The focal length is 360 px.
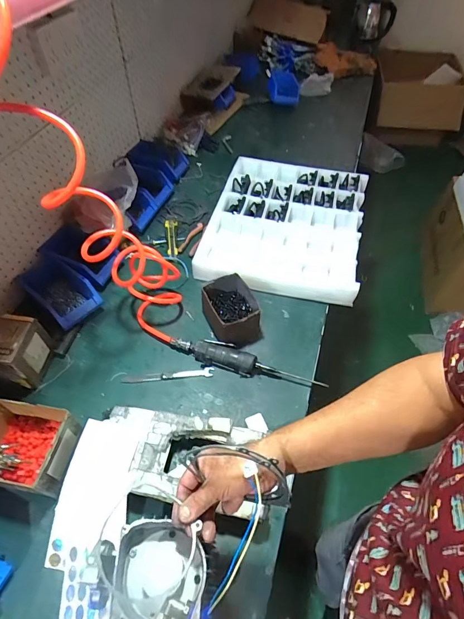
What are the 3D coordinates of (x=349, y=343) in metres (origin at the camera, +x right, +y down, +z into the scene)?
(0.613, 0.175, 1.853)

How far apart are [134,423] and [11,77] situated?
0.726m

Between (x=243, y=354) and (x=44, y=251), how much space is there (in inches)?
22.77

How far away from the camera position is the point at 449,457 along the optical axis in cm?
25.9

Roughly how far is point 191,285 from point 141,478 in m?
0.494

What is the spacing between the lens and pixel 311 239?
105.4cm

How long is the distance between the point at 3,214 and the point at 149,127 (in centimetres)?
59.8

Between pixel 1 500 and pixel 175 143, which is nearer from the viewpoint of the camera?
pixel 1 500

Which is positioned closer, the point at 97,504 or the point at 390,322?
the point at 97,504

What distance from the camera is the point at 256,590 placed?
577mm

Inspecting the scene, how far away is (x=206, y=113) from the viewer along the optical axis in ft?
4.292

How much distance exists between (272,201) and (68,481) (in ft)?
2.897

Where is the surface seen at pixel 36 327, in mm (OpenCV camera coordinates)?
(-398, 36, 726)

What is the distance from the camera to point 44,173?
0.856 metres

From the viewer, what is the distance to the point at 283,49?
1.520m

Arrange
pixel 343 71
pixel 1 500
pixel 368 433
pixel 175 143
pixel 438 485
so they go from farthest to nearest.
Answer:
1. pixel 343 71
2. pixel 175 143
3. pixel 1 500
4. pixel 368 433
5. pixel 438 485

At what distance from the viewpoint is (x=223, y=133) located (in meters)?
1.330

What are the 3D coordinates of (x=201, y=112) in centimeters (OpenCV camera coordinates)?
(-11.2, -72.4, 131.2)

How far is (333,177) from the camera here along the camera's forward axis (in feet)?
3.819

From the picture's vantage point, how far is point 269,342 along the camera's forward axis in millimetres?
881

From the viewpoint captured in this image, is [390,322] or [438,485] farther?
[390,322]

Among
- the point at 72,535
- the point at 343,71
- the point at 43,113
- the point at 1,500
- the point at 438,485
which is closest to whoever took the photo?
the point at 438,485

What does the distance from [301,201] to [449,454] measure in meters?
0.946
